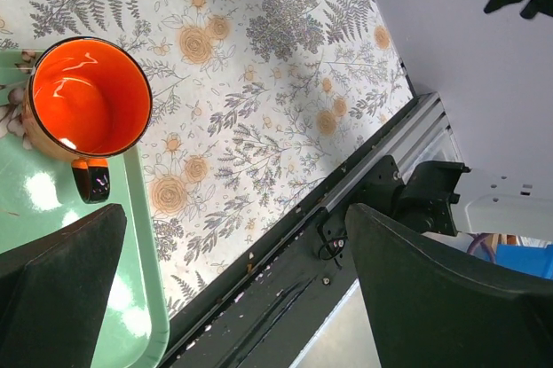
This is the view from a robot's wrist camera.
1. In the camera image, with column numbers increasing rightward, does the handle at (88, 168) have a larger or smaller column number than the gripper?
Smaller.
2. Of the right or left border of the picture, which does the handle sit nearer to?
Left.
